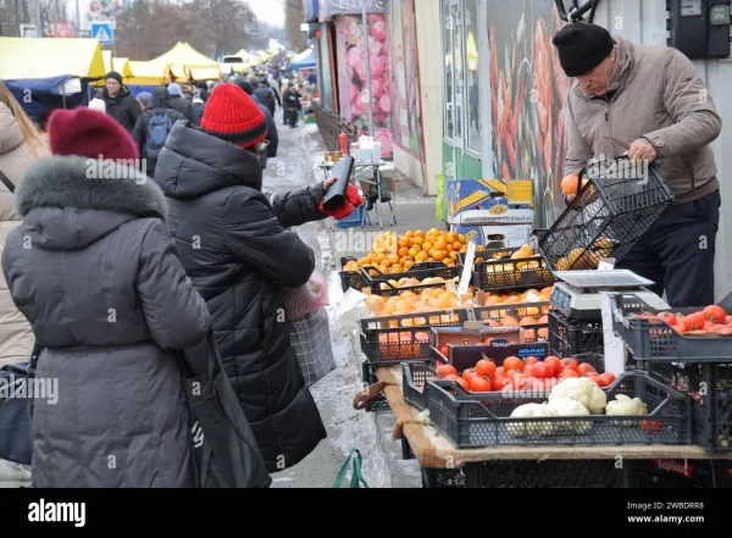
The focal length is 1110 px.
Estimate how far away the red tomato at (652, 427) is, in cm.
386.3
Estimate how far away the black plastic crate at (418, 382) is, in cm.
464.8
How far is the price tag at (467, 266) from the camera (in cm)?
660.9
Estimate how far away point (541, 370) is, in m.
4.46
